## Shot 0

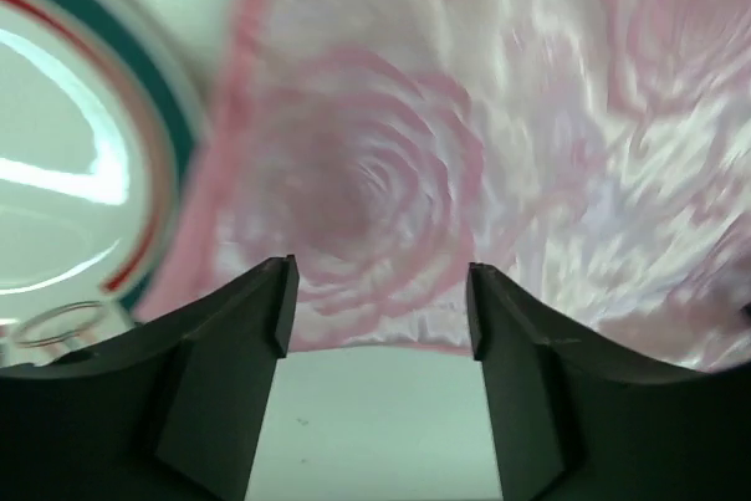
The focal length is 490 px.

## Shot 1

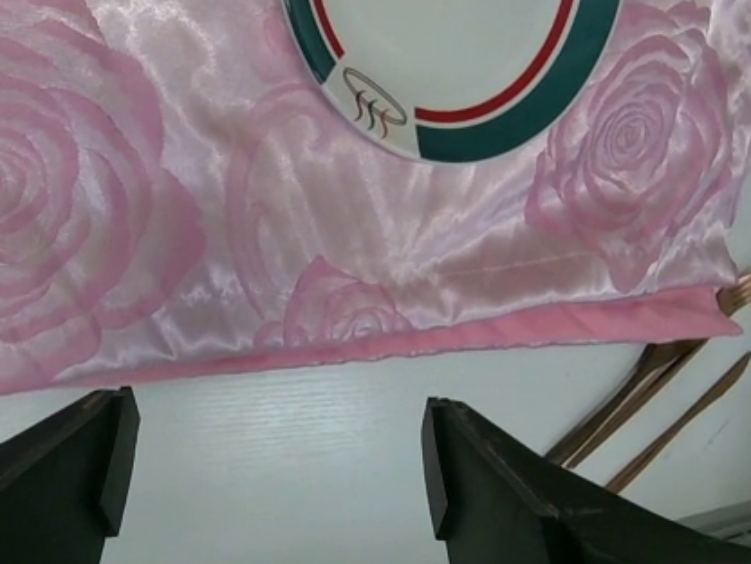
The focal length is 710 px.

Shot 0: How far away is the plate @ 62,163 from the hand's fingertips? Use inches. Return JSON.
{"estimate_in": 6.3}
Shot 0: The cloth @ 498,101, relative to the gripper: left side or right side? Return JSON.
{"estimate": "right"}
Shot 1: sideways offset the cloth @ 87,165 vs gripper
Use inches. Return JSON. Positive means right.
{"right_in": -3.3}
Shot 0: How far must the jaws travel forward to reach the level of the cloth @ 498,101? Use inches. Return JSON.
{"estimate_in": 5.0}
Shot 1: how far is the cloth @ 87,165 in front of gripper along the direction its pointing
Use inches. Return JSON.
{"estimate_in": 6.2}
